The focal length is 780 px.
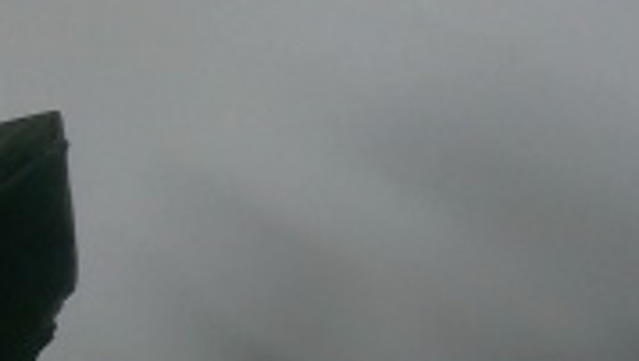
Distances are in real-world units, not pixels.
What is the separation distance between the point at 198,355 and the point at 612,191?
3.16 inches

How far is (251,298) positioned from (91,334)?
3.2cm

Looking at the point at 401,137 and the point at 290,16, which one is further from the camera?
the point at 290,16

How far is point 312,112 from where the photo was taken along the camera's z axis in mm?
164

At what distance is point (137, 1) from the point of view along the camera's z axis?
194mm

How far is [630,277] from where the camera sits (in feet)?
0.428

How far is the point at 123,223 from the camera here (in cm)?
16.3

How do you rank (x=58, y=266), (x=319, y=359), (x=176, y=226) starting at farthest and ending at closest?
(x=176, y=226)
(x=319, y=359)
(x=58, y=266)

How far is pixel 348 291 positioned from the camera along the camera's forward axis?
0.470ft

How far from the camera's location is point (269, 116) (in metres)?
0.166

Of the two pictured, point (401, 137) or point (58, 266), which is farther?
point (401, 137)

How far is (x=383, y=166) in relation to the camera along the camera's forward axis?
0.153 metres

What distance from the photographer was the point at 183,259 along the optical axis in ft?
0.510

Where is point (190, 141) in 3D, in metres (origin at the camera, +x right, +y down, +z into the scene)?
(-0.027, -0.009, 0.169)

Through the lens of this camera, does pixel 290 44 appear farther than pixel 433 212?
Yes

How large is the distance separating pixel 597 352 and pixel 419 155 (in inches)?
1.93

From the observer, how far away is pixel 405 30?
16.8 cm

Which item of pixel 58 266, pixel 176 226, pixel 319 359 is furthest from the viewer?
pixel 176 226

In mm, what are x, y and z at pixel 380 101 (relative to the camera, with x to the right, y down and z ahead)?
(13, -17, 161)

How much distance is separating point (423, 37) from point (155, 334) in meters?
0.081

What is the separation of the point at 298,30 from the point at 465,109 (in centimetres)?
4.5

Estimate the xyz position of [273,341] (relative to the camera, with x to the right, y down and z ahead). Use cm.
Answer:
(-0.8, 2.8, 14.2)

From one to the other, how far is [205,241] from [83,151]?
4.0 cm
